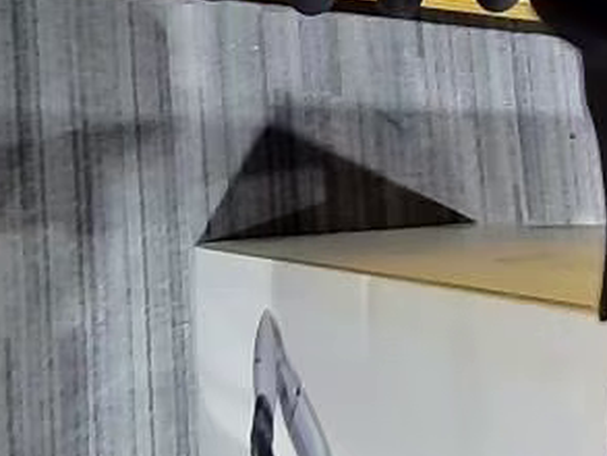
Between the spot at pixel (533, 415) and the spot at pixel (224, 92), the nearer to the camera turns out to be the spot at pixel (533, 415).
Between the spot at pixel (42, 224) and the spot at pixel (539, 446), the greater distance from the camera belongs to the spot at pixel (42, 224).
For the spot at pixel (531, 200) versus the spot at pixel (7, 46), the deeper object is the spot at pixel (531, 200).
